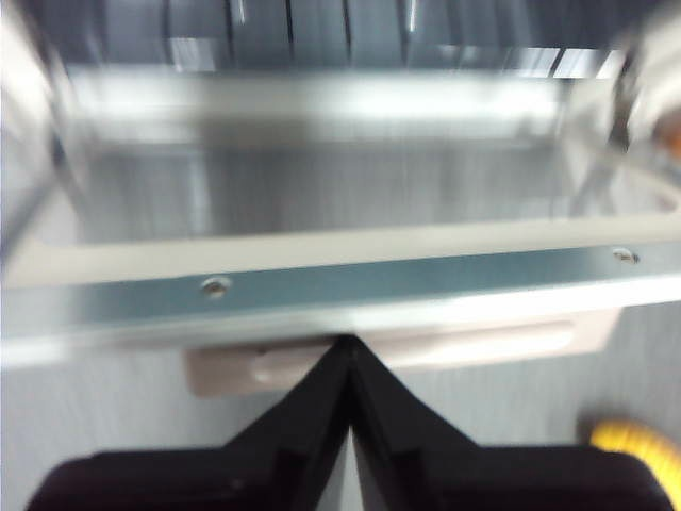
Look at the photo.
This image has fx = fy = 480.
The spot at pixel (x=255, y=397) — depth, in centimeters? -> About 25.8 centimeters
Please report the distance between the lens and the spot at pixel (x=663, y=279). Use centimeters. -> About 14.4 centimeters
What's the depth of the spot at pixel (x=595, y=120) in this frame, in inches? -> About 10.3 inches
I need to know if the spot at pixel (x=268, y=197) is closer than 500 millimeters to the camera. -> Yes
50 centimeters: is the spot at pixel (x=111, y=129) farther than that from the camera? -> No
